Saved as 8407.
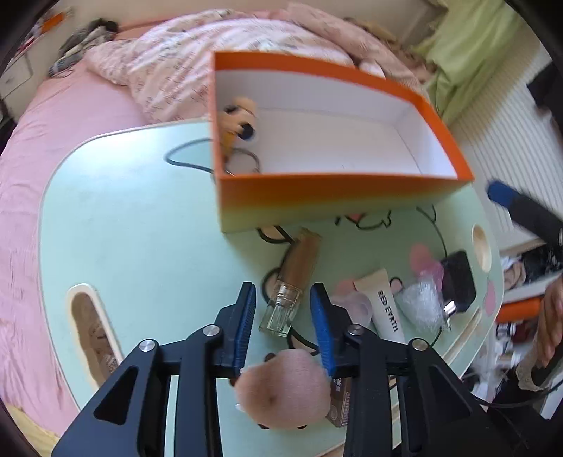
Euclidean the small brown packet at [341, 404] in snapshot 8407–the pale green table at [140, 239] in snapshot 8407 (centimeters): 18
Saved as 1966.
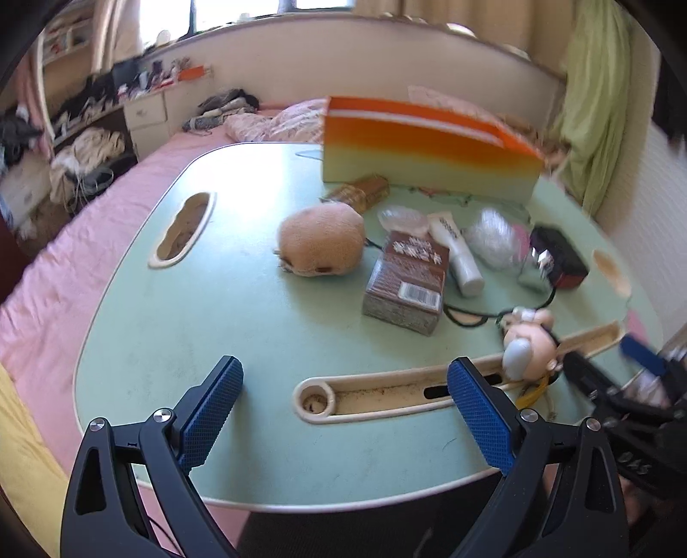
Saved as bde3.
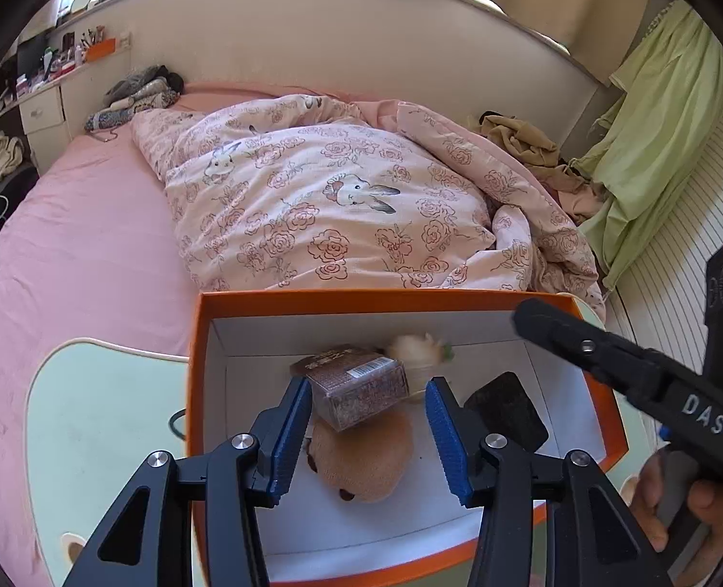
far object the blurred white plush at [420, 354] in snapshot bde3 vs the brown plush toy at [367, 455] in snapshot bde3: blurred white plush
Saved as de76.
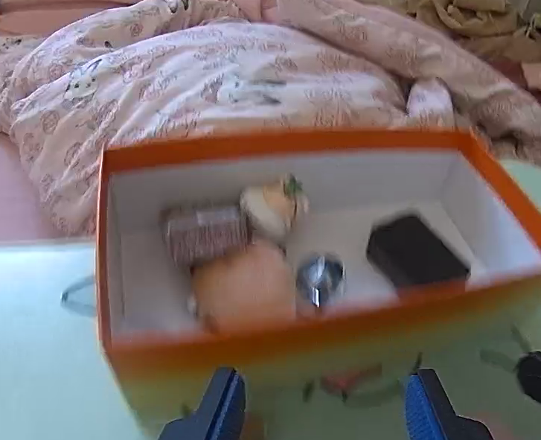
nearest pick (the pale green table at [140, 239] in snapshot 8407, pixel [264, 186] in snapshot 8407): pixel [264, 186] in snapshot 8407
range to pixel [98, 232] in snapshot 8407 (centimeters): 12
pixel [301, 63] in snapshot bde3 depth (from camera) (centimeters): 82
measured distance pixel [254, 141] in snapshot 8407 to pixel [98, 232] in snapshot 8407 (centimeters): 15
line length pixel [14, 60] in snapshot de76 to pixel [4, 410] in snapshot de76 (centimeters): 81
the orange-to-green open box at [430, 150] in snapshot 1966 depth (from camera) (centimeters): 21
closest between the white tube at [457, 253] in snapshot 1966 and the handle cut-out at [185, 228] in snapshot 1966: white tube
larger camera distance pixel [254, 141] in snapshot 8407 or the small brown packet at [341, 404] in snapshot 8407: pixel [254, 141] in snapshot 8407
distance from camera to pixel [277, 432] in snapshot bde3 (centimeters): 8
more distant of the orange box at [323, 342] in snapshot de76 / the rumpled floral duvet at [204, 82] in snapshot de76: rumpled floral duvet
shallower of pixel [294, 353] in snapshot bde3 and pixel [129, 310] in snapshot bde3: pixel [294, 353] in snapshot bde3
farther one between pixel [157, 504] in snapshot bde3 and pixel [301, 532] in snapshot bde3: pixel [301, 532] in snapshot bde3
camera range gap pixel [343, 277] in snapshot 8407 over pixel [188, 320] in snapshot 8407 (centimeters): 4
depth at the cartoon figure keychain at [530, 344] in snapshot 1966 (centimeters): 10
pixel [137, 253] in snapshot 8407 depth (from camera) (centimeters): 12
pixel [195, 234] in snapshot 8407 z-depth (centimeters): 14
